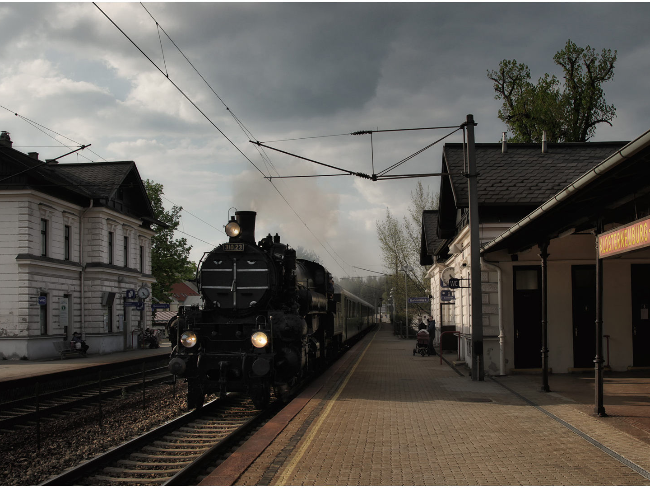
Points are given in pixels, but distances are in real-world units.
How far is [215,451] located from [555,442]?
13.2ft

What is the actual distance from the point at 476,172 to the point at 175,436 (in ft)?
29.7

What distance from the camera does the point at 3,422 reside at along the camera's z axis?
9.06 m

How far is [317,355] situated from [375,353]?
9.08m

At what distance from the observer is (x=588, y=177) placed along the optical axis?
648cm

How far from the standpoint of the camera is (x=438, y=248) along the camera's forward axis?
2424 cm

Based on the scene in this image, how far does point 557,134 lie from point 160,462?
27803 millimetres

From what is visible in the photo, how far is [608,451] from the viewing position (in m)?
6.18

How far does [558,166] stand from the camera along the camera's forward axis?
625 inches

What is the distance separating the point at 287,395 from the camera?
10560 millimetres

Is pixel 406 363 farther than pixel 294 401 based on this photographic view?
Yes

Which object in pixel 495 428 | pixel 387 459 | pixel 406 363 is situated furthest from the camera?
pixel 406 363

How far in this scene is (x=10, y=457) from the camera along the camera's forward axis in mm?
7056

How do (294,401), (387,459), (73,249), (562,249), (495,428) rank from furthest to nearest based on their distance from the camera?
(73,249), (562,249), (294,401), (495,428), (387,459)

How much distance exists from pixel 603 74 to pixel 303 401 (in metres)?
26.1

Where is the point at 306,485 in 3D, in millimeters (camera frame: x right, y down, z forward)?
(-168, 2232, 5217)

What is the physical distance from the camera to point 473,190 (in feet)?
42.6

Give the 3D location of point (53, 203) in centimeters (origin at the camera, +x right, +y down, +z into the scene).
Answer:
(-1112, -165, 2334)

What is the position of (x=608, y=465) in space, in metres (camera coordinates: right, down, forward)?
(2.89, 2.26, 5.66)

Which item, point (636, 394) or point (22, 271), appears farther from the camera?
point (22, 271)

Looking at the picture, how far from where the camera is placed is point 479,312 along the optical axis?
42.6 feet

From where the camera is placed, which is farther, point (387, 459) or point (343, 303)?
point (343, 303)

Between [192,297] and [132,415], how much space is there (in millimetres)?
43532
